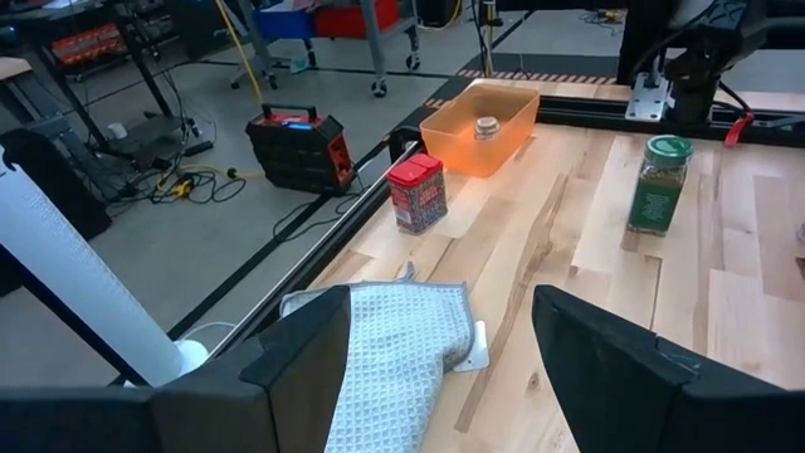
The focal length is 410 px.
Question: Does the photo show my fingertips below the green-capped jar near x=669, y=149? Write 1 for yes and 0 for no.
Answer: 1.

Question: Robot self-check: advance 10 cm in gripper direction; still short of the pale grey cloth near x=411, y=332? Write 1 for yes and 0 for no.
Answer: 1

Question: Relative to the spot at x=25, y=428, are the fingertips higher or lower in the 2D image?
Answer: Higher.

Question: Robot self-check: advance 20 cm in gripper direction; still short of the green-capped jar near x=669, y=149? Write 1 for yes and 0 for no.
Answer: 1

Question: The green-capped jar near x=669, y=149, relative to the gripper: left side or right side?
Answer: Right.

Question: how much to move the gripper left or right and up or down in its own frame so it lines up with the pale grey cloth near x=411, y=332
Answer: 0.6 cm left, 17.0 cm down.

